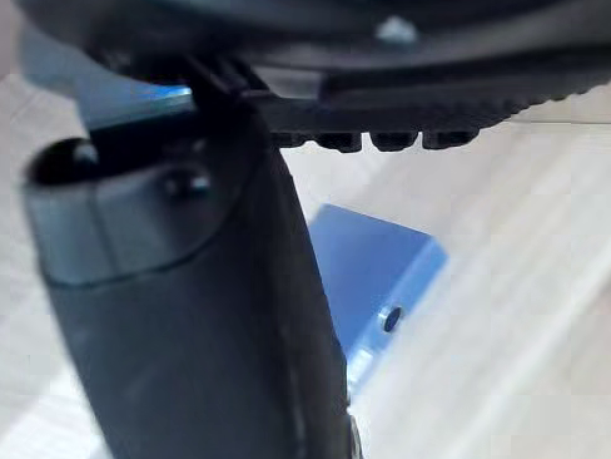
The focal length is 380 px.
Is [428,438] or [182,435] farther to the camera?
[428,438]

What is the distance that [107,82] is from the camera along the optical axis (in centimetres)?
5.9

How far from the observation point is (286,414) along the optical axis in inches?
2.44

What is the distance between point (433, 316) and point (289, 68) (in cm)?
28.0

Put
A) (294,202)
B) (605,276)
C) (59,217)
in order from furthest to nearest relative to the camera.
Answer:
(605,276), (294,202), (59,217)

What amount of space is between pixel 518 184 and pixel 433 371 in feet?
0.572

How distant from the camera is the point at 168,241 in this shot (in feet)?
0.162

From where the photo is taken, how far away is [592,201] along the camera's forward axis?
0.844 feet

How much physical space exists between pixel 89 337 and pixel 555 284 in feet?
0.901

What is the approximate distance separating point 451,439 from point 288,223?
0.234 metres

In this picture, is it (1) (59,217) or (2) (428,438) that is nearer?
(1) (59,217)

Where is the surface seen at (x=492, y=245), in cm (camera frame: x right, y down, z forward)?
(15.4, 1.3, 29.9)

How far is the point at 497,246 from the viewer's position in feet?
0.967

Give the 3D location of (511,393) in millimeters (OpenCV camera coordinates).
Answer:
(126, 100, 224)

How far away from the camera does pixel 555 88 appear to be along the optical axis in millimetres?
59

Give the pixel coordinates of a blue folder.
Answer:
(373, 270)

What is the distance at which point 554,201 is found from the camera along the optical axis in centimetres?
28.0

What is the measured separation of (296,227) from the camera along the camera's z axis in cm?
6.9
